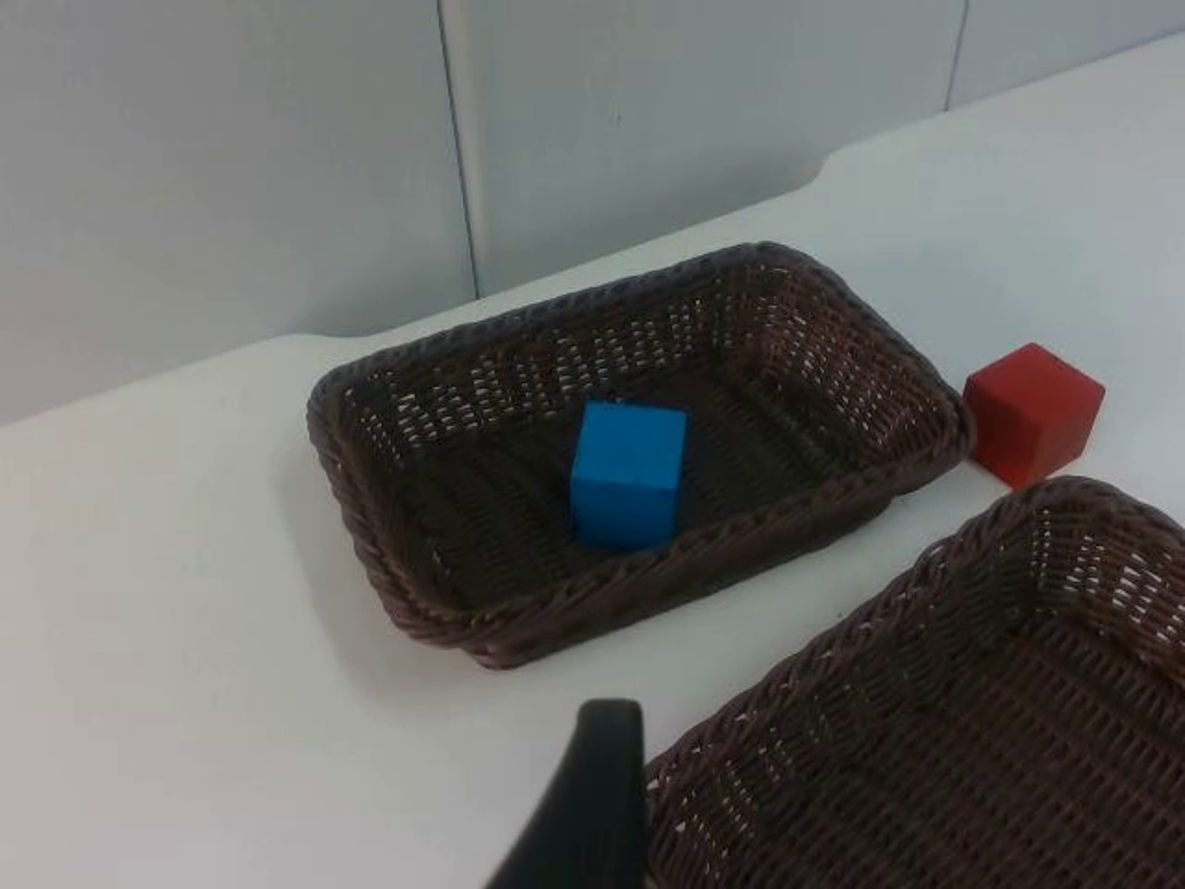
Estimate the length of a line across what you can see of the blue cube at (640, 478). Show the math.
Physical span ≈ 5.1 cm
Endpoints: (570, 471), (681, 482)
Apparent span = √((681 − 570)² + (482 − 471)²) = 112 px
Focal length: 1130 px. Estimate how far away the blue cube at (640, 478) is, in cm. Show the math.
Distance = focal length × physical span ÷ apparent span = 1130 × 5.1 ÷ 112 = 51.5 cm
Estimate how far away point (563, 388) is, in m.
0.62
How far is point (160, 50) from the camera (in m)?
0.56
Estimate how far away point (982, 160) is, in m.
0.83
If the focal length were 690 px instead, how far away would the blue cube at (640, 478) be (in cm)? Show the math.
Distance = focal length × physical span ÷ apparent span = 690 × 5.1 ÷ 112 = 31.4 cm
